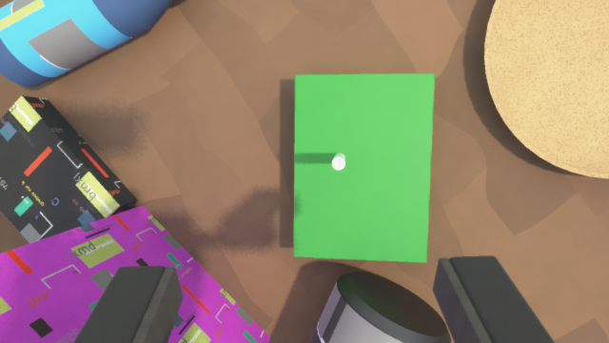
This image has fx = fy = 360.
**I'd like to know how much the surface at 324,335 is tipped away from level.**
roughly 66°

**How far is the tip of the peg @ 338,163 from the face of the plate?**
roughly 4 centimetres

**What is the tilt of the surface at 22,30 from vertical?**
roughly 78°

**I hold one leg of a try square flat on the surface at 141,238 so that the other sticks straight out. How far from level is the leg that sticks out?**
roughly 0°

